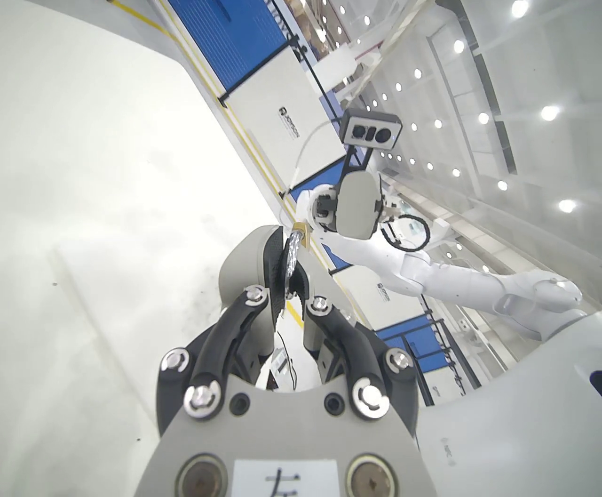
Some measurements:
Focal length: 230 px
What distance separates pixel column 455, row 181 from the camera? The picture puts pixel column 455, row 181 at a depth of 576.6 centimeters.
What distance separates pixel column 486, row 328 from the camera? The picture puts pixel column 486, row 328 at a depth of 453.1 centimeters.
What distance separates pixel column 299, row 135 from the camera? The picture puts pixel column 299, row 135 at a depth of 284.3 centimeters.
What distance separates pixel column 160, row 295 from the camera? The picture puts pixel column 160, row 295 at a depth of 24.4 centimeters.
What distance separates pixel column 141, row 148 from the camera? The picture puts pixel column 141, row 148 at a depth of 30.9 centimeters.
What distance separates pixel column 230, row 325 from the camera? The picture puts pixel column 230, row 325 at a depth of 8.0 centimeters.
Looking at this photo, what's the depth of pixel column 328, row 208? The camera sees pixel column 328, row 208 at a depth of 23.2 centimeters.
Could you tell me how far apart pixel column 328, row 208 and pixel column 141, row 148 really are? distance from pixel column 328, row 208 to pixel column 141, row 148 is roughly 28.1 centimeters
